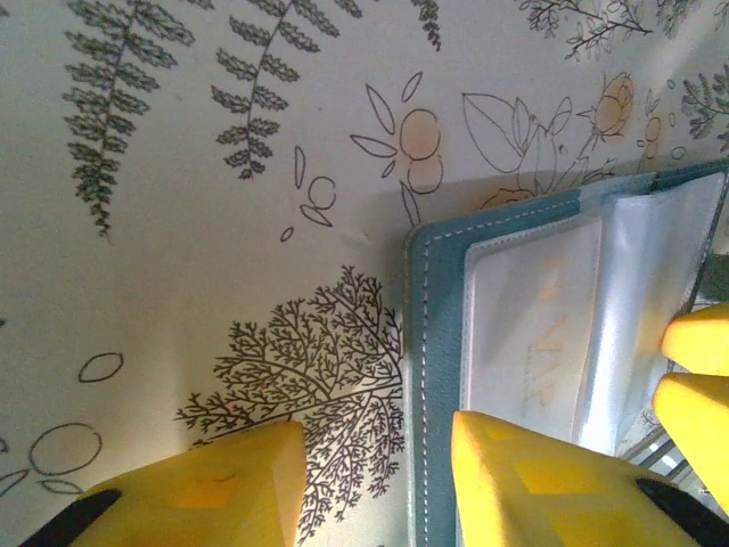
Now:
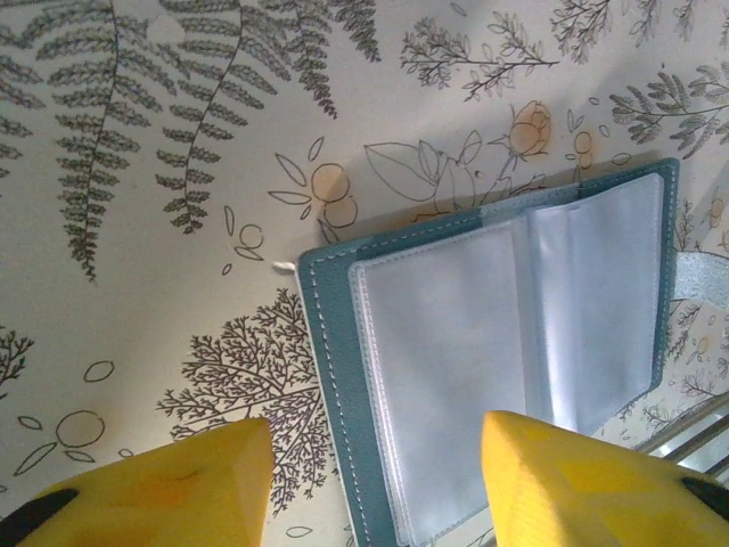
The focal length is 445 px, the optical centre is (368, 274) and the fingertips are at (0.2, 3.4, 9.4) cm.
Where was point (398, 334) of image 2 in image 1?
[495, 334]
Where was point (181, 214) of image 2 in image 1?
[239, 150]
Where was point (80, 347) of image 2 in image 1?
[78, 332]
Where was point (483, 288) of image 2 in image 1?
[570, 285]
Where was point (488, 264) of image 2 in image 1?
[578, 257]
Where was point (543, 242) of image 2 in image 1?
[623, 235]
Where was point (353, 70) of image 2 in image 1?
out of view
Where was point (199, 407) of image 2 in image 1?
[230, 416]
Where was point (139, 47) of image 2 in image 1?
out of view
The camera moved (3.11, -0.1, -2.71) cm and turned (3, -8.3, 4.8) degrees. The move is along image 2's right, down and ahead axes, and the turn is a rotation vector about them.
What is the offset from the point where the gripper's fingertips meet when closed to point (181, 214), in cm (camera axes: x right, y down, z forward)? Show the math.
In image 1: (239, 150)
Lens distortion: small
Without the rotation = (239, 150) rotated by (-3, 8.3, -4.8) degrees = (299, 186)
Parallax in x = 299 − 181 = 118 px
Pixels from centre = 299 − 368 = -69 px
Depth = (focal length × move right − pixels from centre × move ahead) / parallax = (445 × 3.11 − (-69) × (-2.71)) / 118 = (1383.95 − 186.99) / 118 = 1196.96 / 118 = 10.1 cm
Right of the camera = (x − centre x) × depth / focal length = (181 − 368) × 10.1 / 445 = -4.2 cm
Down from the camera = (y − centre y) × depth / focal length = (214 − 274) × 10.1 / 445 = -1.4 cm
Offset = (right, down, depth) − fingertips = (-4.2, -1.4, 10.1) − (0.2, 3.4, 9.4) = (-4.4, -4.8, 0.7) cm
Would the fingertips close on that exact spot? no
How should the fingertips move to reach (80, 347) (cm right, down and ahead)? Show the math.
In image 1: (78, 332)
Lens distortion: small
Without the rotation = (78, 332) rotated by (-3, 8.3, -4.8) degrees = (166, 370)
Parallax in x = 166 − 80 = 86 px
Pixels from centre = 166 − 368 = -202 px
Depth = (focal length × move right − pixels from centre × move ahead) / parallax = (445 × 3.11 − (-202) × (-2.71)) / 86 = (1383.95 − 547.42) / 86 = 836.53 / 86 = 9.7 cm
Right of the camera = (x − centre x) × depth / focal length = (80 − 368) × 9.7 / 445 = -6.3 cm
Down from the camera = (y − centre y) × depth / focal length = (347 − 274) × 9.7 / 445 = 1.6 cm
Offset = (right, down, depth) − fingertips = (-6.3, 1.6, 9.7) − (0.2, 3.4, 9.4) = (-6.5, -1.8, 0.3) cm
Would the fingertips close on that exact spot? no
